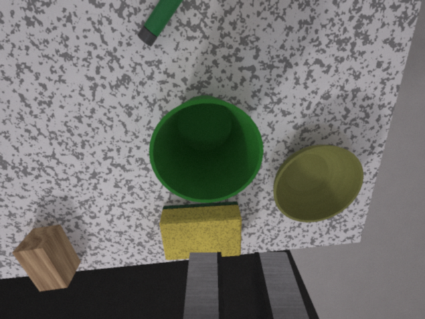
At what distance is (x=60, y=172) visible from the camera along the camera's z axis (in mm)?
270

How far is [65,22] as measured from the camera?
0.679ft

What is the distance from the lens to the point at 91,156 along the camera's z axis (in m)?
0.264

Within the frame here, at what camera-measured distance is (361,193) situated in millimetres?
304

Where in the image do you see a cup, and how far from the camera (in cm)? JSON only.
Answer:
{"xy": [205, 150], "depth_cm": 26.3}

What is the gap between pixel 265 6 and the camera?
0.687 feet

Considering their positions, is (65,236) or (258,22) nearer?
(258,22)

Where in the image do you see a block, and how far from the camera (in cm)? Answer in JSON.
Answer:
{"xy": [48, 258], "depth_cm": 27.5}

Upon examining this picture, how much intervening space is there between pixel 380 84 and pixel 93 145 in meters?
0.303

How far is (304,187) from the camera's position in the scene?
29.1 centimetres

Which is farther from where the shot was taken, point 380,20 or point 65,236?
point 65,236

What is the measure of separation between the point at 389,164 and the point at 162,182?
4.790 ft

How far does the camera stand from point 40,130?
24.8 centimetres

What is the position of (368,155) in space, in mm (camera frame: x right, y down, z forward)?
(180, -5, 280)

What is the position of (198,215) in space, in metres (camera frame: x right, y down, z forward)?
(-0.016, 0.064, 0.278)

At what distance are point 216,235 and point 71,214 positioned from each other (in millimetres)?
180

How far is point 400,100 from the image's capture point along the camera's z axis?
1128 mm

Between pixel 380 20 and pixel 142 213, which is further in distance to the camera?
pixel 142 213

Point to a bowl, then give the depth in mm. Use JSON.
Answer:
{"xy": [317, 182], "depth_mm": 289}

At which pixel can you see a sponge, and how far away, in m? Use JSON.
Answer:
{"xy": [201, 229], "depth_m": 0.276}

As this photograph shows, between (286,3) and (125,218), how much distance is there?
0.941ft
